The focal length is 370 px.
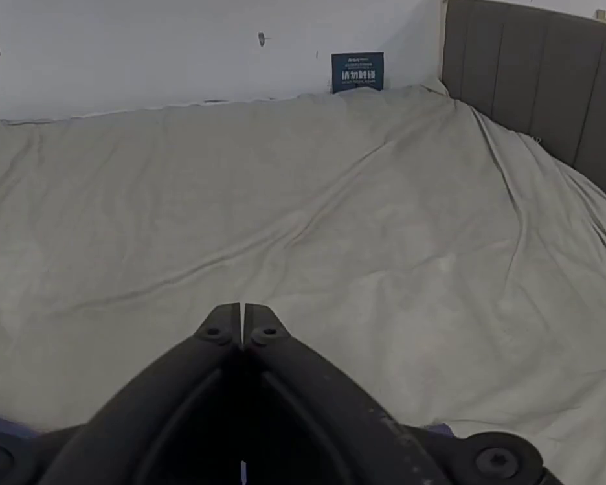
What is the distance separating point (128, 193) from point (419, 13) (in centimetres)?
102.3

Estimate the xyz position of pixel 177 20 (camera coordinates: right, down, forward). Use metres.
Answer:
(-0.372, -0.657, 0.912)

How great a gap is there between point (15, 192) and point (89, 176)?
162mm

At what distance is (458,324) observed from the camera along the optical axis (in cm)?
39.3

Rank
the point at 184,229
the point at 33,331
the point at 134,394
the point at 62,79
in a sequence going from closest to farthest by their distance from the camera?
the point at 134,394 → the point at 33,331 → the point at 184,229 → the point at 62,79

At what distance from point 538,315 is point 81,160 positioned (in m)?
0.868

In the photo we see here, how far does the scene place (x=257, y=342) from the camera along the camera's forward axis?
9.1 centimetres

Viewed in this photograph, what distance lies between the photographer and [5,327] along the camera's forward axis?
35.1cm

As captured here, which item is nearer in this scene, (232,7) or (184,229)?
(184,229)

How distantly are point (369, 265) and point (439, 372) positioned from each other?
0.165 m

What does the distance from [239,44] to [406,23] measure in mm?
549

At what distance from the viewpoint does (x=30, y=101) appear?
3.245 feet

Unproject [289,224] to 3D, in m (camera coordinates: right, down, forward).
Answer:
(-0.020, -0.026, 0.527)

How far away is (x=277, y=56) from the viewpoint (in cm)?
102.6

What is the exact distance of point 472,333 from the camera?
1.258 feet

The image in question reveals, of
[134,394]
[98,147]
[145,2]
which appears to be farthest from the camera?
[145,2]

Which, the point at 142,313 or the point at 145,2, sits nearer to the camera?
the point at 142,313

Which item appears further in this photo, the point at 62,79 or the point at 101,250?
the point at 62,79

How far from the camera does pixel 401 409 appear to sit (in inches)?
12.83

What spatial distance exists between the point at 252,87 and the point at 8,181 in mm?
773

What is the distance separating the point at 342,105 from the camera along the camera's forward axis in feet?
3.108

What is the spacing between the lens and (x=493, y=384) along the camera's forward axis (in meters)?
0.335

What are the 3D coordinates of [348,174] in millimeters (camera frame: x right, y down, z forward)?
(81, -116, 632)
